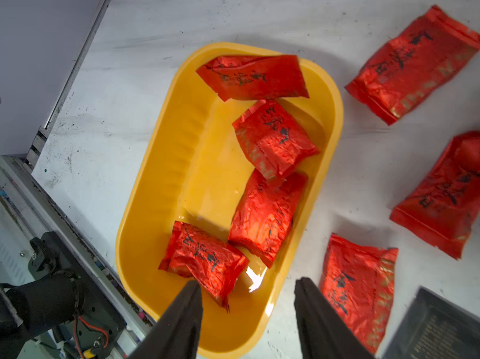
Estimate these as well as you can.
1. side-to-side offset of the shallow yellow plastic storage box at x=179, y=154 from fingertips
Left: 7.9 cm.
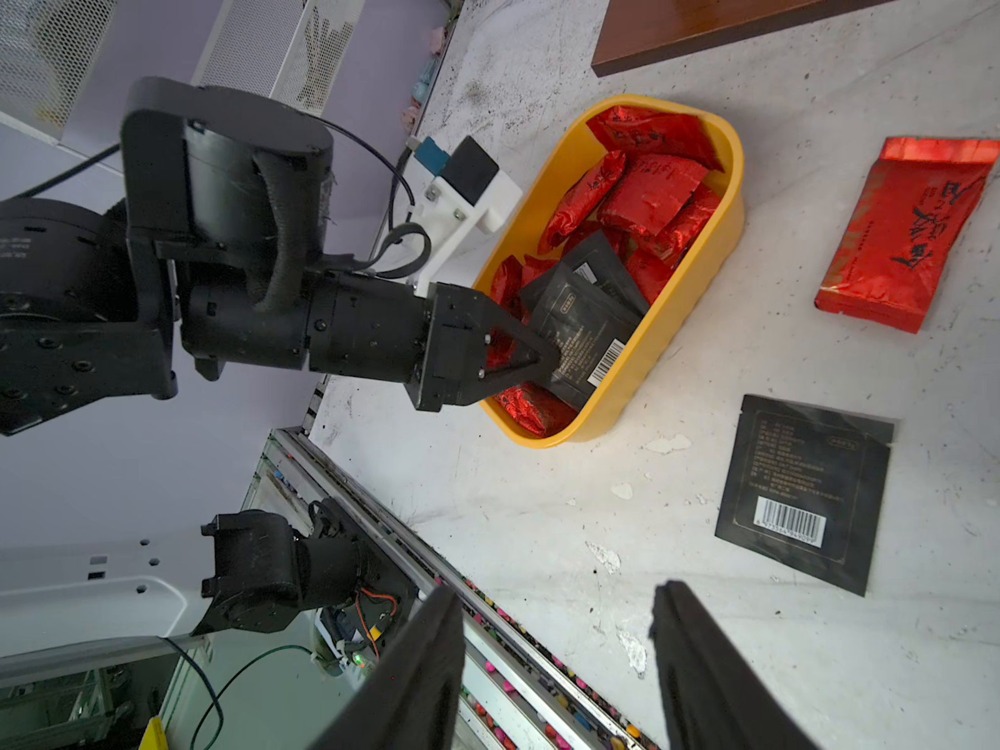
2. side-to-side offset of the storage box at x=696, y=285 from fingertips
Right: 9.4 cm.
